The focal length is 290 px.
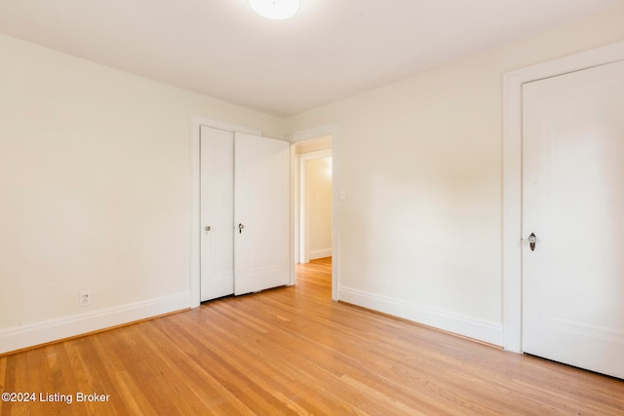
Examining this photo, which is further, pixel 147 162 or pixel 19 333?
pixel 147 162

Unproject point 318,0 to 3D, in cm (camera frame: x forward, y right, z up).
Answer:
(182, 4, 130)

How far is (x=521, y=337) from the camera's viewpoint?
7.41 feet

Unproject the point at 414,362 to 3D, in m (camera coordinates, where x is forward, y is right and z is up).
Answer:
(2.13, 0.75, -1.13)

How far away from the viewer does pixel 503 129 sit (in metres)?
2.33

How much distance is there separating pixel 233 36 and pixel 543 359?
336 centimetres

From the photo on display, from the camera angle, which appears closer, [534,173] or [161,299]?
[534,173]

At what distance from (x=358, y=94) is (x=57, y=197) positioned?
3076 mm

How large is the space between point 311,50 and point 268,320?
2.53m

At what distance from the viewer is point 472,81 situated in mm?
2514

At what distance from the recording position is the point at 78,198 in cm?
255

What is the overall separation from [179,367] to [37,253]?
153 centimetres

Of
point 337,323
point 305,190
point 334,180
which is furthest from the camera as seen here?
point 305,190

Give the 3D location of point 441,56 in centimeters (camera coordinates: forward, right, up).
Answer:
(252, 112, 131)

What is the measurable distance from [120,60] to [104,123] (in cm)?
58

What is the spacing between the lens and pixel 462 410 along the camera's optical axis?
1.62 metres

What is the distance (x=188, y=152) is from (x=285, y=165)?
136 centimetres

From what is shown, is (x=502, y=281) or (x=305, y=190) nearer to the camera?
(x=502, y=281)

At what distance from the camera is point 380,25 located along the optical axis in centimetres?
209

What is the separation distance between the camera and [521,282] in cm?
226

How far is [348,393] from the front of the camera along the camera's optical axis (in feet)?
5.84

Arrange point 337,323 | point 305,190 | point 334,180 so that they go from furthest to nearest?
point 305,190
point 334,180
point 337,323

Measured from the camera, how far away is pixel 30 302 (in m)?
2.33
